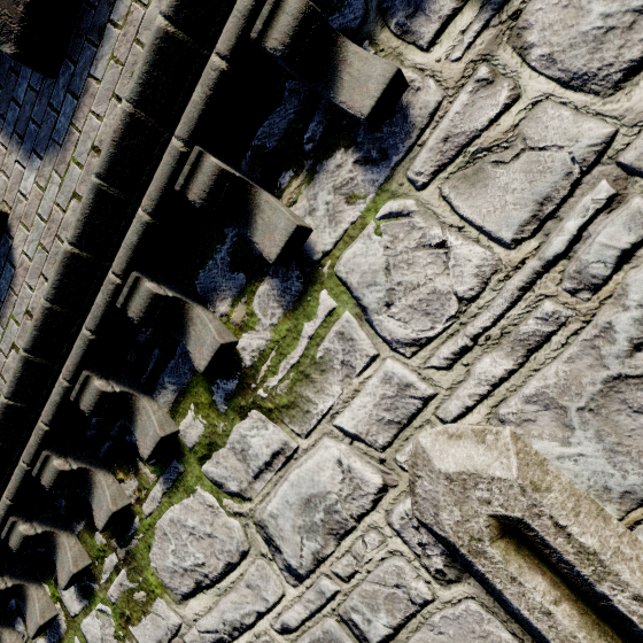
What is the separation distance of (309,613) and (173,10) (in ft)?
13.2

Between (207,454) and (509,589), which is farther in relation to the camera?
(207,454)

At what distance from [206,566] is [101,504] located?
1134 mm

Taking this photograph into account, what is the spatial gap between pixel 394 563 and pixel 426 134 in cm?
263

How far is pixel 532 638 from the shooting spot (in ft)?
6.73

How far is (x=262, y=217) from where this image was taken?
2.44 meters

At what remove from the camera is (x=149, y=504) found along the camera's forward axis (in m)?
3.36

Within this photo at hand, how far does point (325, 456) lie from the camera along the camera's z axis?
2.53 m

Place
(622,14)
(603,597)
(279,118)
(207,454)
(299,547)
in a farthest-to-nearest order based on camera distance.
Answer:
(207,454) → (299,547) → (279,118) → (603,597) → (622,14)

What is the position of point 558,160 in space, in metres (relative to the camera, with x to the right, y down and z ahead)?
(1.19, -0.81, 1.78)

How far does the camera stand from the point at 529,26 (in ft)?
5.83

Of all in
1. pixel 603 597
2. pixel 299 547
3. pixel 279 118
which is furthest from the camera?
pixel 299 547

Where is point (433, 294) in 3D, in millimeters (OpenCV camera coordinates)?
(654, -159, 2109)

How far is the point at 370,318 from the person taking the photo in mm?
2292

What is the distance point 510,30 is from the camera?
1.81 metres

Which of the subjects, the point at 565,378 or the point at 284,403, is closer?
the point at 565,378

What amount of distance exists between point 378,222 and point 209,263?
1351 mm

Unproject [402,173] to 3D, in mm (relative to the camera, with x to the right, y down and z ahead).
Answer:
(479, -869, 2121)

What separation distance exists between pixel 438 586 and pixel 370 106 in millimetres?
2851

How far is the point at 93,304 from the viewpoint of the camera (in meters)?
2.86

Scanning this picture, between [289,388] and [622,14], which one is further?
[289,388]

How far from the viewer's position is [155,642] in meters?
3.49

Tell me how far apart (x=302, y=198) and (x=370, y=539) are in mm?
2287
